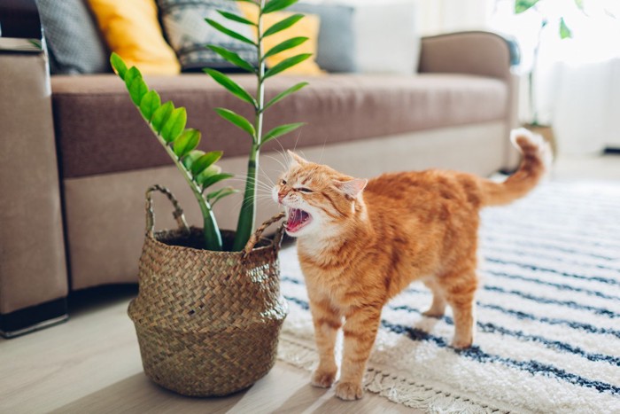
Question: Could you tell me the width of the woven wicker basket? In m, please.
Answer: About 0.24 m

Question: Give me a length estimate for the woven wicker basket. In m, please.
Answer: About 0.35 m

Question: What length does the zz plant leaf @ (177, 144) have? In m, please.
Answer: About 0.37 m

